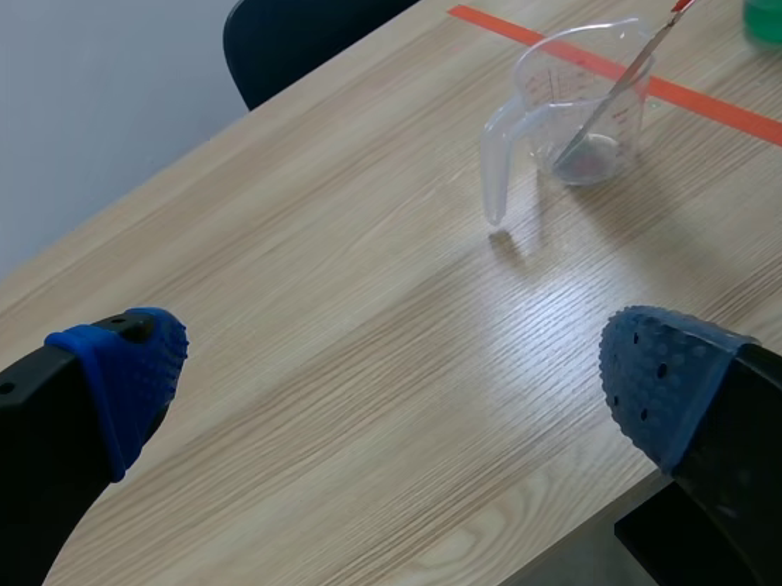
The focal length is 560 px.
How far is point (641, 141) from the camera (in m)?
0.424
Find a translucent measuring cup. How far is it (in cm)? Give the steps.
Pixel: (565, 73)
Edges: (534, 45), (591, 184)
Size in the image = √((591 - 534)² + (184 - 45)²) = 150 px
Real size ≈ 11.2 cm
Depth = focal length · real size / size in the image = 560 · 11.2 / 150 = 41.8 cm
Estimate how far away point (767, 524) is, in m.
0.077
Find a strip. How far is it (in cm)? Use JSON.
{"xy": [750, 123], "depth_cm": 39.6}
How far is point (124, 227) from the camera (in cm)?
63.5
